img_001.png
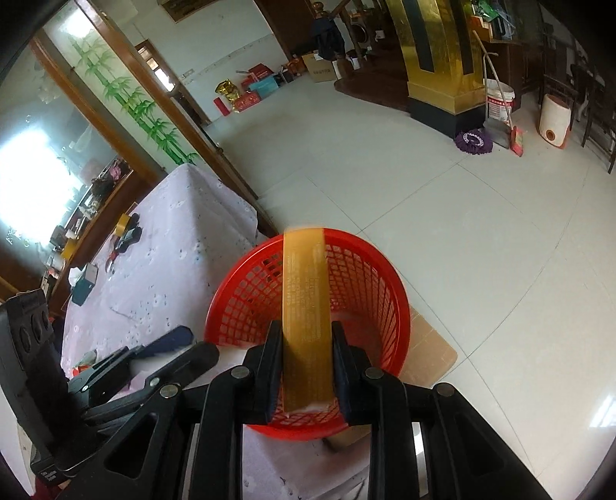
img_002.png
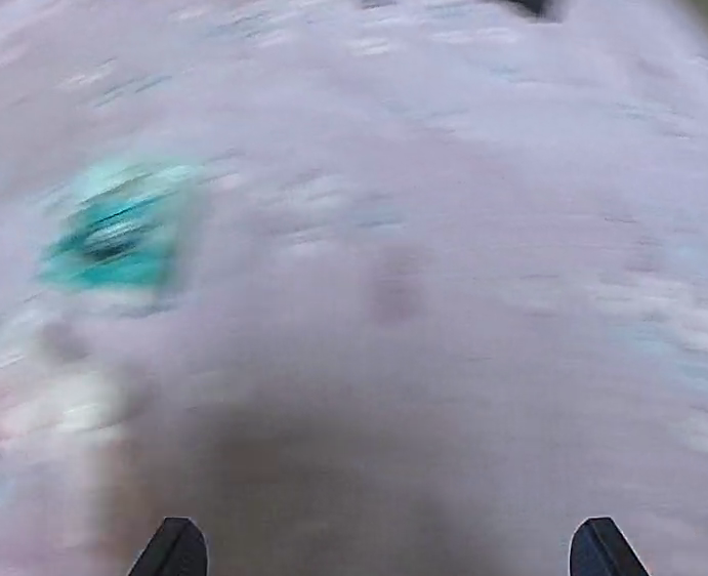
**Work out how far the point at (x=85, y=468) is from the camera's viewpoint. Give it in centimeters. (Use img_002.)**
20.0 cm from the camera.

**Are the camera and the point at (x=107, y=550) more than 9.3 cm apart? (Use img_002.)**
Yep

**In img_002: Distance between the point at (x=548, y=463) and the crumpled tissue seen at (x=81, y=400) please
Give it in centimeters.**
Approximately 17.4 cm.

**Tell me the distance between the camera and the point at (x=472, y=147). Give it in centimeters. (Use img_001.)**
It's roughly 111.9 cm from the lens.

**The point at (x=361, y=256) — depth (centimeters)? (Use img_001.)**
Somewhere near 22.7 cm.

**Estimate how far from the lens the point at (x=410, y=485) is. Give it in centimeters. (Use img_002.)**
Maybe 20.6 cm.

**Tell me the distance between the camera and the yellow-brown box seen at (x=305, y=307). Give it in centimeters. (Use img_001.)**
About 10.6 cm from the camera.

